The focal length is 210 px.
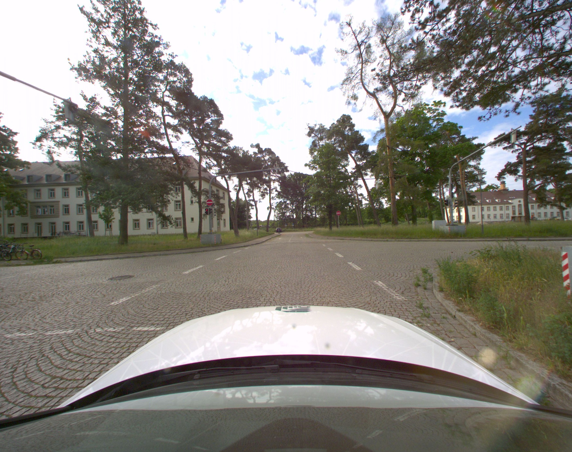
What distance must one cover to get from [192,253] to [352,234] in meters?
17.6

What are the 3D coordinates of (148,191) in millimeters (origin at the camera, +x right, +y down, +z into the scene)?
(-10794, -2498, 16287)

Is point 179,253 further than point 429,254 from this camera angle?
Yes

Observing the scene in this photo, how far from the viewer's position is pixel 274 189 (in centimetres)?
5036

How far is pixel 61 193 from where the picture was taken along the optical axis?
44.4m

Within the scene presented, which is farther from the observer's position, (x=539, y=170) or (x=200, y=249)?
(x=539, y=170)

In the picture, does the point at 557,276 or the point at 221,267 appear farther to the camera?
the point at 221,267

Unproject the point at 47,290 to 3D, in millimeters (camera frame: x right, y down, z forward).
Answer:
(-6961, 1853, 6131)

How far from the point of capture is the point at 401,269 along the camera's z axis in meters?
7.12

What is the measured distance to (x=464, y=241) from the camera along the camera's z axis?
16104 mm

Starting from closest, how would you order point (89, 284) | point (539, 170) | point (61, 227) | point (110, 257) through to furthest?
point (89, 284) < point (110, 257) < point (539, 170) < point (61, 227)

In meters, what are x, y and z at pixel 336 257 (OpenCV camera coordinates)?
(2.23, 1.52, 10.16)

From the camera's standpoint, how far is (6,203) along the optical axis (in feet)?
125

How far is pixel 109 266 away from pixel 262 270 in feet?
25.6

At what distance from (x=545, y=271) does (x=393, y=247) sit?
35.1 ft

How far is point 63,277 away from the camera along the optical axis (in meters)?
7.89

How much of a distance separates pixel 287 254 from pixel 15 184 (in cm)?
6050

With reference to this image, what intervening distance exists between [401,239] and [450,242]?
459 centimetres

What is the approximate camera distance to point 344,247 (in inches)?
579

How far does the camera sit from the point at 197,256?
12860 millimetres

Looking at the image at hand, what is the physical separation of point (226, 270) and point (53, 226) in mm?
64882

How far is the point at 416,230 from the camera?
827 inches

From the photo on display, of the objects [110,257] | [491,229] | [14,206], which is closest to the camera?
[110,257]
